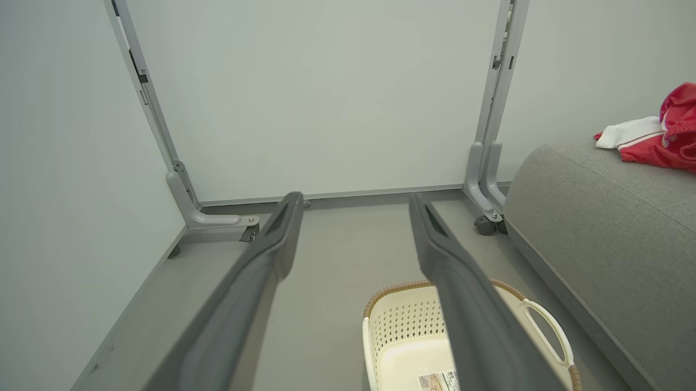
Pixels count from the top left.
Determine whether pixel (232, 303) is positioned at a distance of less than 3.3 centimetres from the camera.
No
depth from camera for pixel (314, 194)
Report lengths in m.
0.923 metres
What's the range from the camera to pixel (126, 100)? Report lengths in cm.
57.1 centimetres
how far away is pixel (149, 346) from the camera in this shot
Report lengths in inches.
22.2 inches
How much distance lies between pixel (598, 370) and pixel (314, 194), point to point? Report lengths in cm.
81.6 centimetres
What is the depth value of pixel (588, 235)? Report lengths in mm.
472 millimetres
